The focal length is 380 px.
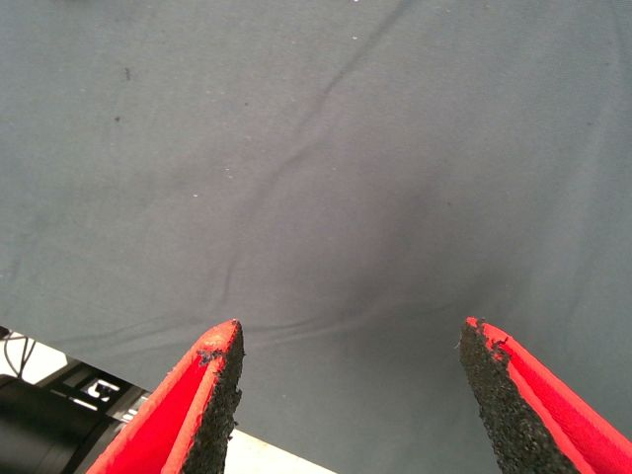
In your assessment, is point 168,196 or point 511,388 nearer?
point 511,388

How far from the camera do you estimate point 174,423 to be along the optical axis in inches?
2.67

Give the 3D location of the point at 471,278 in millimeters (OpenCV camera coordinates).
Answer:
(86, 19, 214)

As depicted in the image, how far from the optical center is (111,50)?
0.623ft

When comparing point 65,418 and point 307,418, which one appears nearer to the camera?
point 307,418

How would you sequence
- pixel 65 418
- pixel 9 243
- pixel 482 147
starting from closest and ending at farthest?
pixel 482 147, pixel 9 243, pixel 65 418

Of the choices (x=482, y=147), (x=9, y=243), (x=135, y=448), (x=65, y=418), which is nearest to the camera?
(x=135, y=448)

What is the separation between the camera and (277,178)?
0.204 meters

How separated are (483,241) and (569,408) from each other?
0.151 m

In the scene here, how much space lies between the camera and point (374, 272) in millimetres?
216

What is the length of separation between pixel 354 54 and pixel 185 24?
8.4 centimetres

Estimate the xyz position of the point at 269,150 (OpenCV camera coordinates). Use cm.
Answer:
(-2.6, -4.9, 20.0)

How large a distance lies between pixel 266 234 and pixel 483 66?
139mm

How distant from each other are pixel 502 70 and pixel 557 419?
0.169 m

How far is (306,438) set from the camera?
0.249 metres

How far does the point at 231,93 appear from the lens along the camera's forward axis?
193 mm

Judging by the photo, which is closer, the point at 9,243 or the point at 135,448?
the point at 135,448

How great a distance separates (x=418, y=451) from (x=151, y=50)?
0.928 feet

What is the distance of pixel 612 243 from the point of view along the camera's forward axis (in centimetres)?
20.4

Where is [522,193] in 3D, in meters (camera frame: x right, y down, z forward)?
(0.108, -0.027, 0.199)

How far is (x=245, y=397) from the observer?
0.243m

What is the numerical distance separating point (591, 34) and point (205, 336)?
216 millimetres

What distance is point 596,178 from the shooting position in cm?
19.5
